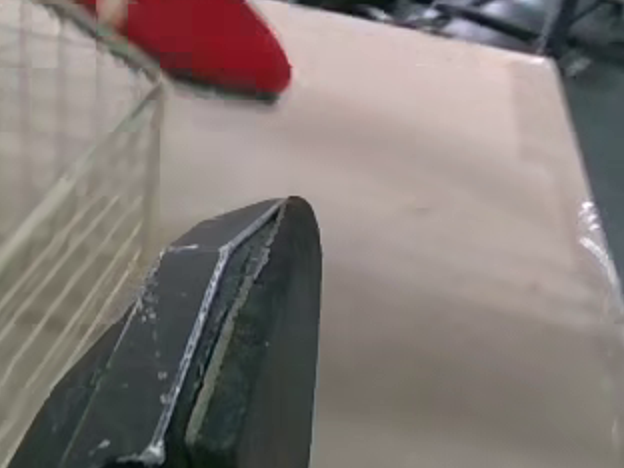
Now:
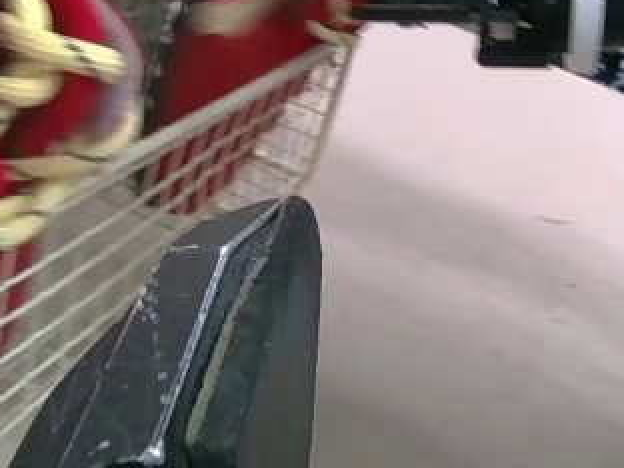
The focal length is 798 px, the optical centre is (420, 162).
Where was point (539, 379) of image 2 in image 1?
[454, 414]
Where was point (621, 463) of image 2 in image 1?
out of view
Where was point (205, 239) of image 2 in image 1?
on the gripper
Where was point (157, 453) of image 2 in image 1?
on the gripper
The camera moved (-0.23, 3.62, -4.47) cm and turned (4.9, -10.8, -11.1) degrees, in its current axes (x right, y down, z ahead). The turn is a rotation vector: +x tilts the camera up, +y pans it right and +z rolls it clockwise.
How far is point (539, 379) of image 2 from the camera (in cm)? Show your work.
Same point in image 1: (454, 414)
Lens distortion: small
With the camera's turn undone = (454, 414) rotated by (-4.9, 10.8, 11.1) degrees = (551, 514)
Disparity in y = 514 − 379 = 135 px
Pixels from centre = 514 − 162 = 352 px
Depth = (focal length × move down − pixels from centre × move ahead) ÷ disparity = (798 × 3.62 − 352 × (-4.47)) ÷ 135 = (2888.76 − (-1573.44)) ÷ 135 = 4462.2 ÷ 135 = 33.1 cm
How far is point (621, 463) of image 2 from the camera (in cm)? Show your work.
Same point in image 1: out of view, so can't triangulate
Depth ≈ 29.8 cm
